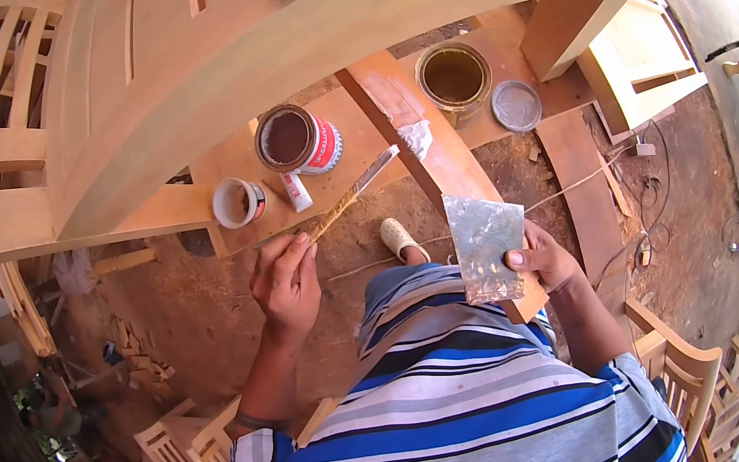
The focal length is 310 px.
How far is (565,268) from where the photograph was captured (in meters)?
0.279

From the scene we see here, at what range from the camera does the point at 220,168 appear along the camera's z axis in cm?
60.8

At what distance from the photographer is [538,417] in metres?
0.163

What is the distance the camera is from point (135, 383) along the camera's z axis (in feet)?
6.778

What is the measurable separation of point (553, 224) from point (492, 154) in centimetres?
41.2

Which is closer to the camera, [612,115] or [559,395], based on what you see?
[559,395]

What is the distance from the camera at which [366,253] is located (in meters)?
1.337

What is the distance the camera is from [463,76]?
0.485m

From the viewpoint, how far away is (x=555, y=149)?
1.035 metres

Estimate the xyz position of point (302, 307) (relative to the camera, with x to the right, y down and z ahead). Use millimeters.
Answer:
(-69, 79, 307)

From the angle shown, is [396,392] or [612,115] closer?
[396,392]

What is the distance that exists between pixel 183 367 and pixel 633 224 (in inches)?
115.77

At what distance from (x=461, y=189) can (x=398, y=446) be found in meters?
0.225

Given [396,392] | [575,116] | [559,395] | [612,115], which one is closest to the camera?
[559,395]

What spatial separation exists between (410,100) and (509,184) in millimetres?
1032

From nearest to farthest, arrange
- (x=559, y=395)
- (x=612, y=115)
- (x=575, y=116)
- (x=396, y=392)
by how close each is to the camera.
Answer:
(x=559, y=395)
(x=396, y=392)
(x=612, y=115)
(x=575, y=116)

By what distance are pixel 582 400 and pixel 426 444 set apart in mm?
121

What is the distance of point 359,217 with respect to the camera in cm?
132.8

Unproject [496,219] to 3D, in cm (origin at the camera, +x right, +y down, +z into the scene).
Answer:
(12.4, -1.0, 28.4)

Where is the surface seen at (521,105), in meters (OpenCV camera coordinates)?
(0.266, -0.216, 0.454)

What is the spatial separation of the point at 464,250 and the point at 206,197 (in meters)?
0.504

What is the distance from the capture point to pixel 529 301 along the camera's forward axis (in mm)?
279
